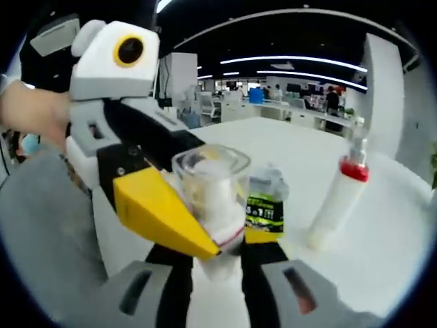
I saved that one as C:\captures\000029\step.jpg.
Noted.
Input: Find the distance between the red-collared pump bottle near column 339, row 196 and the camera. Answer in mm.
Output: 111
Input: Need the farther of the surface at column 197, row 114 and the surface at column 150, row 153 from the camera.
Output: surface at column 197, row 114
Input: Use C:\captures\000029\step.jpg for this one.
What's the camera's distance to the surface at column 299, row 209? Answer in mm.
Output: 224
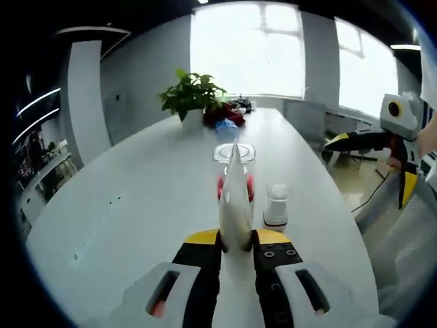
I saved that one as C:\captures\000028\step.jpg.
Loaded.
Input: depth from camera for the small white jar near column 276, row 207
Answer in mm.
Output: 144
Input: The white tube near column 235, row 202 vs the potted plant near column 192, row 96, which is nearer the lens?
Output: white tube
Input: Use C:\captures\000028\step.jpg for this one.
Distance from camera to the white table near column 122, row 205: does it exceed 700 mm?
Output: No.
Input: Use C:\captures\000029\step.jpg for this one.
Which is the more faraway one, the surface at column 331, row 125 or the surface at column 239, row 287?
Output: surface at column 331, row 125
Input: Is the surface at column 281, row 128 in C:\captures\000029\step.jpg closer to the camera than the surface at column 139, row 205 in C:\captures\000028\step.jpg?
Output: No.
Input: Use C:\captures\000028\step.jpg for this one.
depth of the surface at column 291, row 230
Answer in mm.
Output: 231
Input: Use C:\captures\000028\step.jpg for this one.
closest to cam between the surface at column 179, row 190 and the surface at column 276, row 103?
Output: surface at column 179, row 190
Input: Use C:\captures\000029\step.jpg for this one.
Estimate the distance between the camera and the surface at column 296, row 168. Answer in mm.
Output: 356
